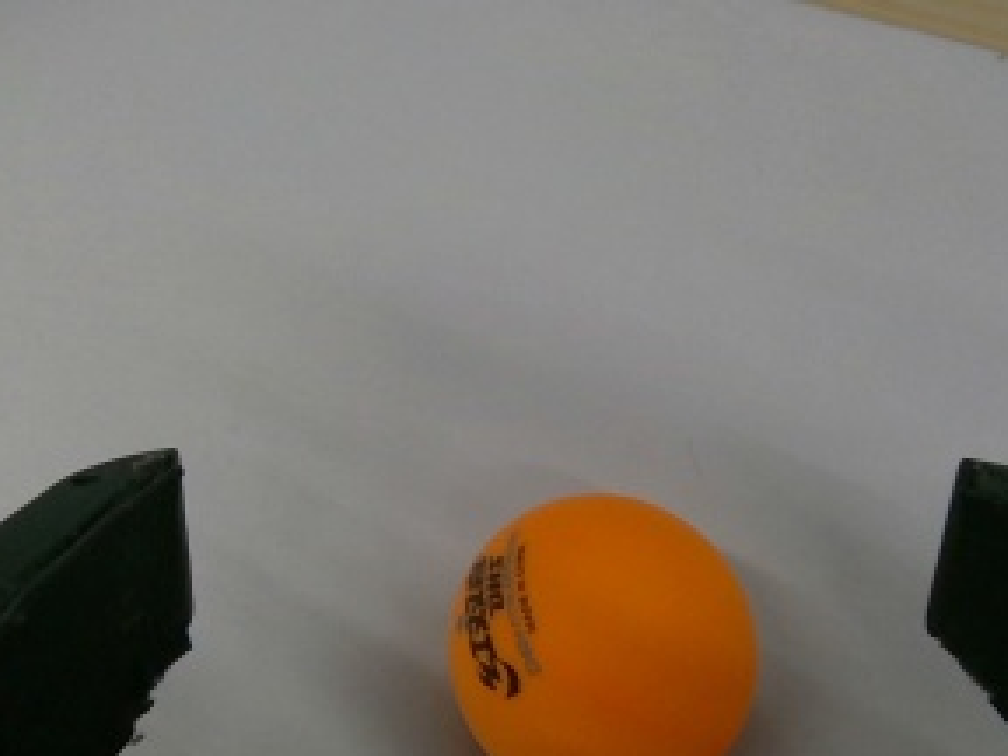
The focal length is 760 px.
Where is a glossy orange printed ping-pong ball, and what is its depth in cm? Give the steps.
Location: (607, 652)
Opposite edges: (449, 654), (754, 654)
Apparent size = 754 − 449 = 305 px
Actual size ≈ 3.8 cm
Depth = focal length × actual size ÷ apparent size = 760 × 3.8 ÷ 305 = 9.5 cm
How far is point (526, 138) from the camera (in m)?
0.187
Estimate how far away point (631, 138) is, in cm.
18.7
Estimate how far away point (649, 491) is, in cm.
13.5
